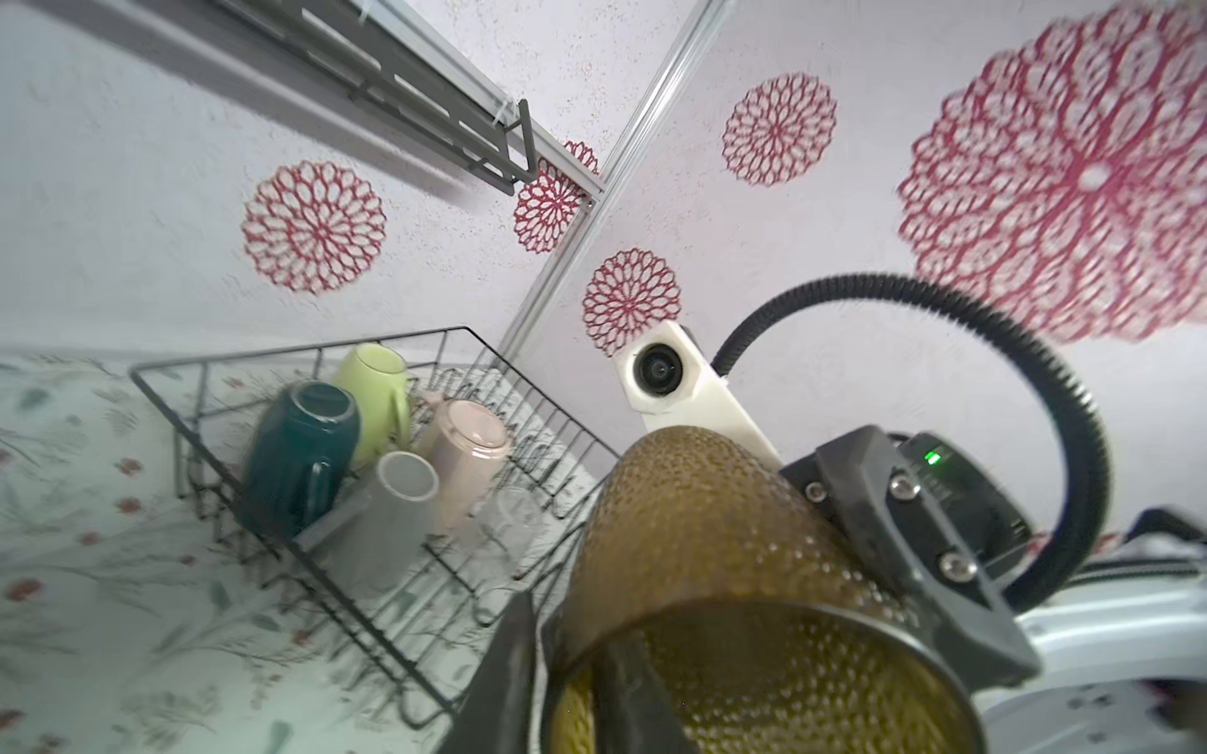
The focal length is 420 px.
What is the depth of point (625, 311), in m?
0.846
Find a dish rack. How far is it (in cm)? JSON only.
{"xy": [421, 632], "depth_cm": 40.0}
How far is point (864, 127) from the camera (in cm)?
63.5
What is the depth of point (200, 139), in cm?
41.1
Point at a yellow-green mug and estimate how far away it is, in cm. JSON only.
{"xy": [371, 375], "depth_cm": 44.1}
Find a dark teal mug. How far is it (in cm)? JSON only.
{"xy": [307, 433], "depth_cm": 33.2}
